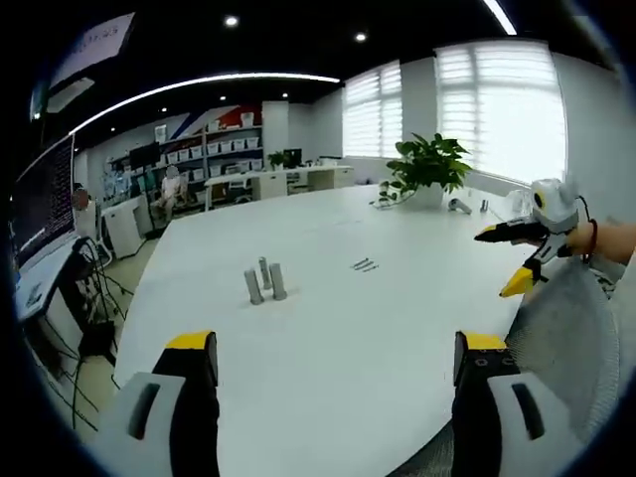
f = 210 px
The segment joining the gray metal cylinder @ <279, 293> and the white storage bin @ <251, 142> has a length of 206.9 inches.
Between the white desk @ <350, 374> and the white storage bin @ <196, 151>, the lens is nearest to the white desk.
